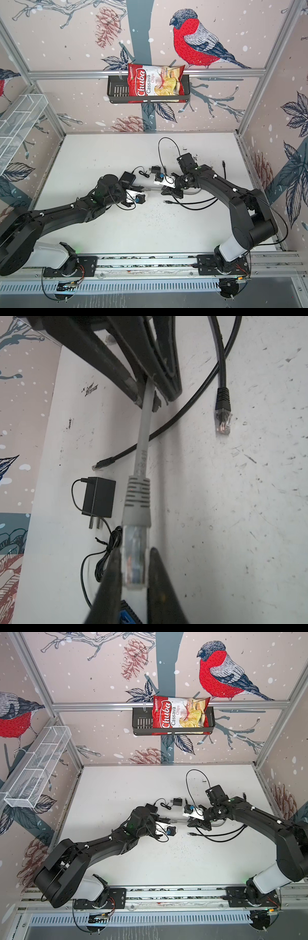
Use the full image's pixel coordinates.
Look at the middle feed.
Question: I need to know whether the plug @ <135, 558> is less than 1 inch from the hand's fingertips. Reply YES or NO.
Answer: YES

